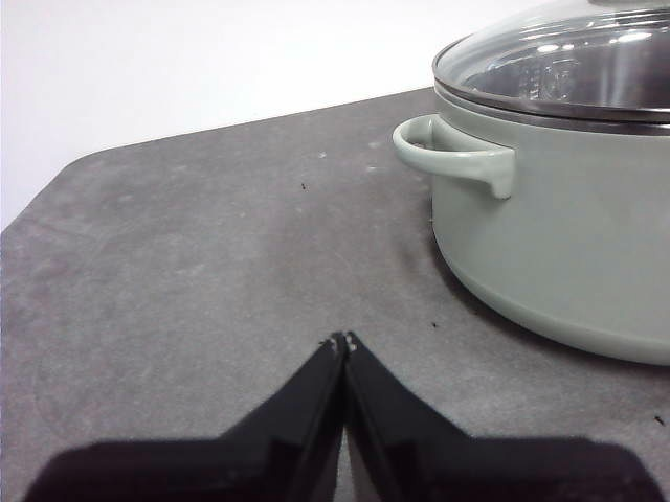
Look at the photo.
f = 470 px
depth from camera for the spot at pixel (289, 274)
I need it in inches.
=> about 14.8 inches
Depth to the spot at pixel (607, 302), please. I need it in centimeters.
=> about 21.7 centimeters
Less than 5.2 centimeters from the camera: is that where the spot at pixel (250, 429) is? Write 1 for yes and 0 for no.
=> 0
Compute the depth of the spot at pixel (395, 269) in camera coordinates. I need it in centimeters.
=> about 35.8 centimeters
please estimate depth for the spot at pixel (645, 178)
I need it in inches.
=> about 7.2 inches
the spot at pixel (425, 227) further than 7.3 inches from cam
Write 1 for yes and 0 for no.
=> 1
